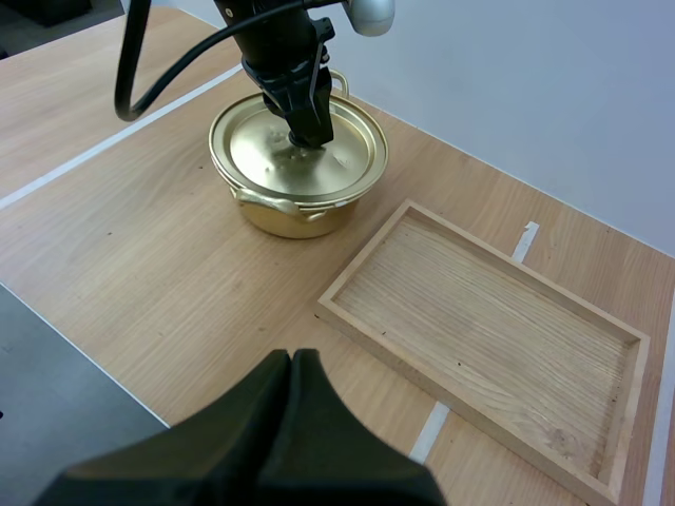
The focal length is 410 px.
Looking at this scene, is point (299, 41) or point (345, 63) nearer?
point (299, 41)

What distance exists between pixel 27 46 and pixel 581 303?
2278 millimetres

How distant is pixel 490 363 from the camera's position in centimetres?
35.0

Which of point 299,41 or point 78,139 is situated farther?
point 78,139

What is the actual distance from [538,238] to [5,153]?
1.918 ft

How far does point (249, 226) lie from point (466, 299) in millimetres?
225

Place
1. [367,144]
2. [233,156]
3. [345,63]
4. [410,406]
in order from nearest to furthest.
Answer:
[410,406], [233,156], [367,144], [345,63]

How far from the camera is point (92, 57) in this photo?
0.549 m

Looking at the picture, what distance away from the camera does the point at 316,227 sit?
39.0 cm

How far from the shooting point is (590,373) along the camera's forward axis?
1.165 ft

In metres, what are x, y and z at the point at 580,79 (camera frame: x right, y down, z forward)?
(0.237, -0.175, 0.399)

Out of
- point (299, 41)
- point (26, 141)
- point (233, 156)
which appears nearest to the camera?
point (299, 41)

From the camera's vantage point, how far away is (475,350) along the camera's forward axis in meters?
0.355

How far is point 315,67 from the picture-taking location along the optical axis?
0.299 meters

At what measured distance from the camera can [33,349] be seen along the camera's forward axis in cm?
103.2

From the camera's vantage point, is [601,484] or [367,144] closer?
[601,484]

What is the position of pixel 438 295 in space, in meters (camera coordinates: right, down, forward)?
(0.092, 0.036, 0.384)

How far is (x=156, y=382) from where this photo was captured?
315 millimetres

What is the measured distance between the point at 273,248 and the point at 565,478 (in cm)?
30.6

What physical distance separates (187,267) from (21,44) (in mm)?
2046

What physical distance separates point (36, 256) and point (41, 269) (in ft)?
0.054

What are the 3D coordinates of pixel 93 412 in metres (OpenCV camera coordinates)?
(-0.589, 0.372, 0.966)

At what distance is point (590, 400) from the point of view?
341 millimetres
